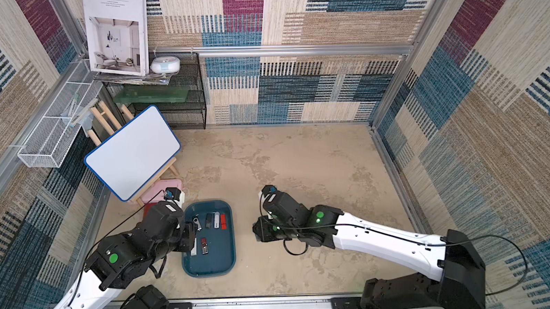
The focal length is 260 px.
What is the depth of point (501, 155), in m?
0.664
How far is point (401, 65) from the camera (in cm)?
102.7
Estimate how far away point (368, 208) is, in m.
0.962
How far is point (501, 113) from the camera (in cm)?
66.0
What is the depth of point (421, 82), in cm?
94.8
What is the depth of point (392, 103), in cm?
113.4
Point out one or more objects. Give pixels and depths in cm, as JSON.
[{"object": "red usb flash drive", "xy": [224, 226], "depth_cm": 91.1}, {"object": "white lavender usb drive", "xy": [216, 216], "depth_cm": 93.9}, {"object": "white wire basket", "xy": [45, 148], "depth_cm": 70.9}, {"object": "teal plastic storage tray", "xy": [220, 261], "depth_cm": 83.7}, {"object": "wooden easel stand", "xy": [112, 122], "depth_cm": 83.8}, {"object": "green board on shelf", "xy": [129, 93], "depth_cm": 101.2}]
